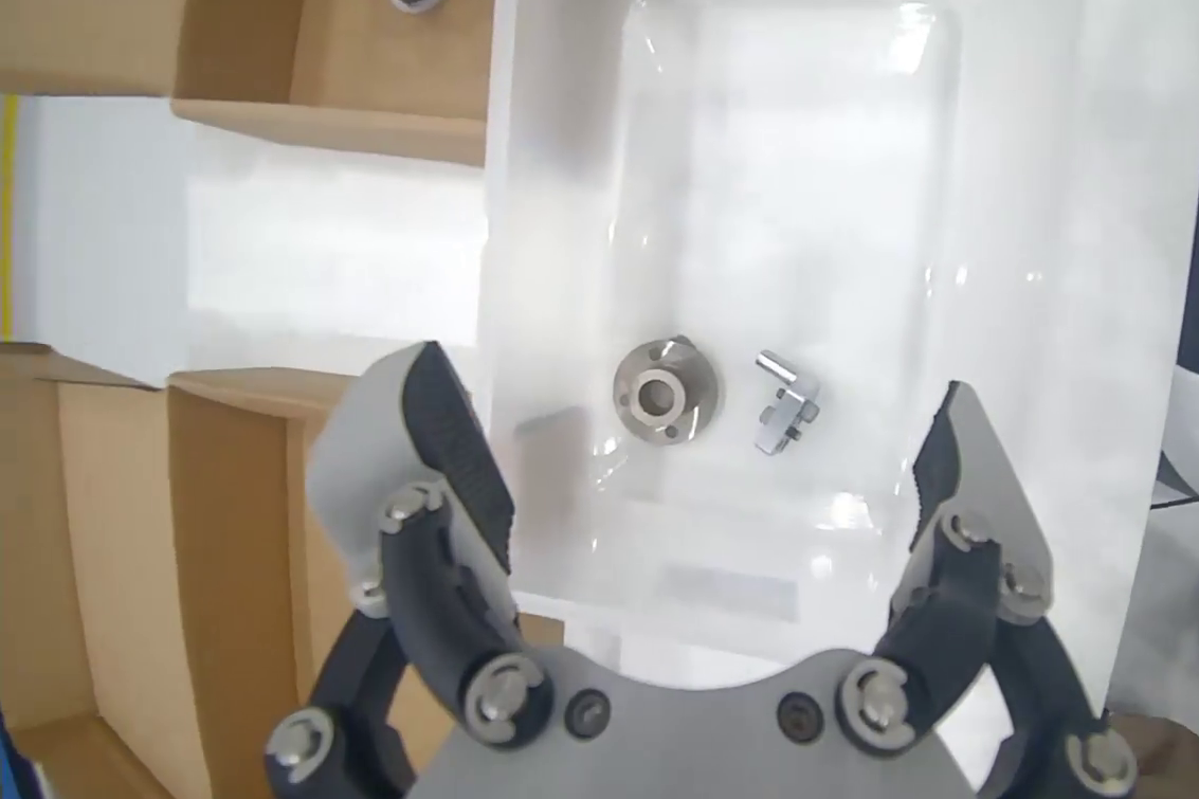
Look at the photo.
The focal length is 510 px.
true width of the round flanged metal bushing: 0.055 metres.
shallower of the white tray and the round flanged metal bushing: The white tray.
Distance (the small metal bracket at (x=786, y=414), the round flanged metal bushing at (x=669, y=392)): 0.059 metres.
